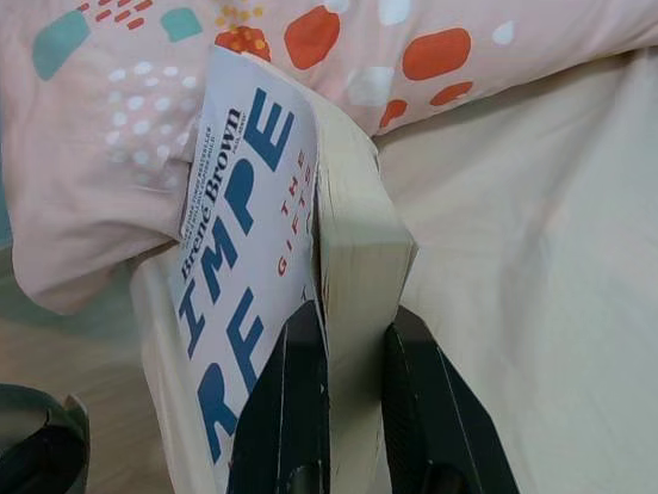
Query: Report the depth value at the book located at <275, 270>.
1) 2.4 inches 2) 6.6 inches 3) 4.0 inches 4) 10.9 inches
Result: 2) 6.6 inches
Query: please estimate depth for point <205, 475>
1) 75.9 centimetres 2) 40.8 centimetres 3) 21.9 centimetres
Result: 3) 21.9 centimetres
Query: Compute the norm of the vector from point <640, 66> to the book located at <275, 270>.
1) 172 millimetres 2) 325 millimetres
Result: 2) 325 millimetres
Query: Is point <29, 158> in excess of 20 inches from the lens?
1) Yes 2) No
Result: 2) No
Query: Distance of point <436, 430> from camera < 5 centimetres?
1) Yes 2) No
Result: 2) No
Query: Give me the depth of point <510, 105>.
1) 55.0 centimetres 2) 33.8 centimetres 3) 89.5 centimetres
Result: 2) 33.8 centimetres
